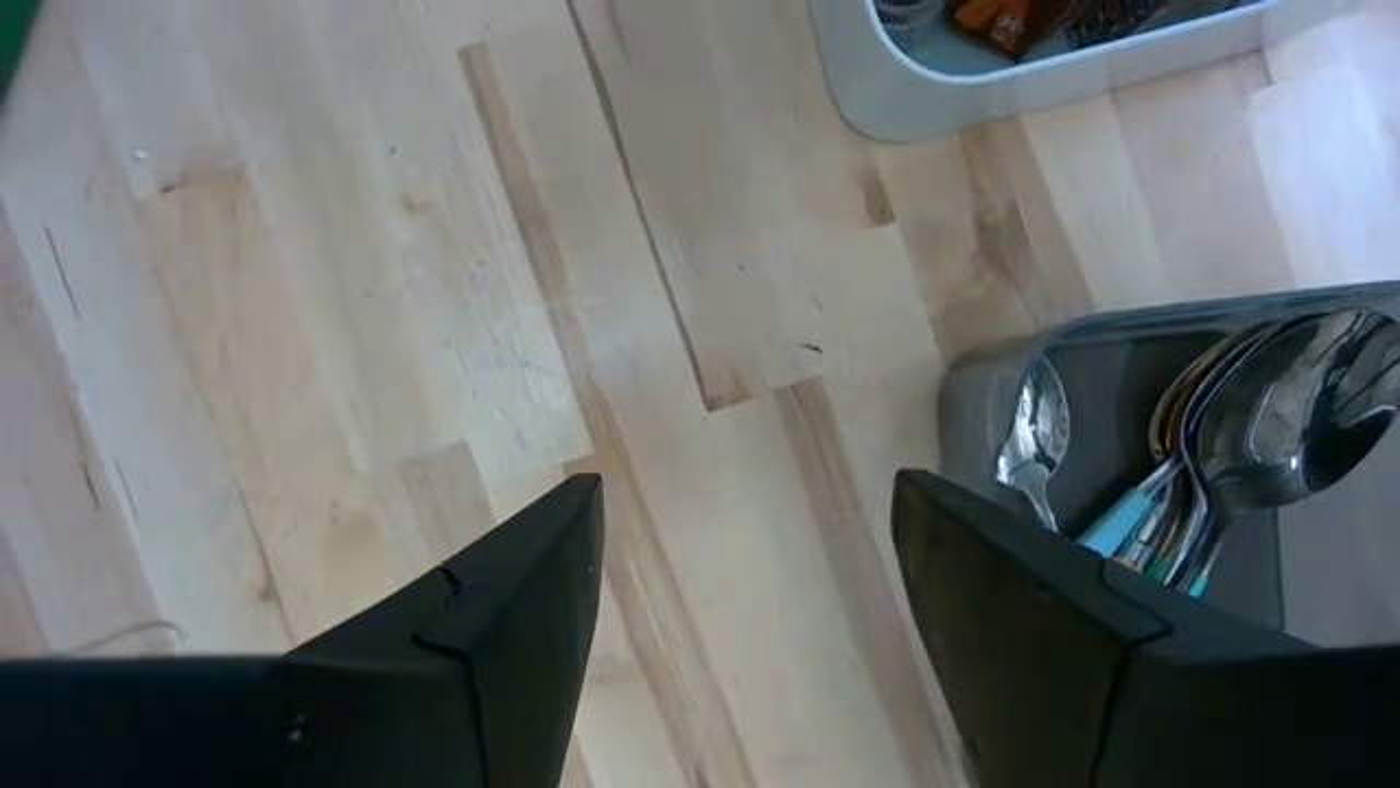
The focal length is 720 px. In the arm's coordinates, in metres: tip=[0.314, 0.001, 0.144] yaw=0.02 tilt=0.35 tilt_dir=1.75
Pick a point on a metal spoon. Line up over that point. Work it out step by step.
Metal spoon: at (1037, 441)
Where the gripper would land: (749, 433)
Error right in the image ≈ 0.098 m
Error up in the image ≈ -0.001 m
Image right, in the arm's axes = (cos(yaw), sin(yaw)) = (cos(0.02), sin(0.02)) = (1.000, 0.020)
Image up, in the arm's axes = (-sin(yaw), cos(yaw)) = (-0.020, 1.000)
Move = error right × image right + error up × image up = 0.098 × (1.000, 0.020) + (-0.001) × (-0.020, 1.000) = (0.098, 0.001) m
Target = tip + move = (0.314, 0.001) + (0.098, 0.001) = (0.412, 0.002) m
Length of the move = √(0.098² + 0.001²) = 0.098 m
Lined up already (within 0.02 m)? 0.098 ≥ 0.02, so no
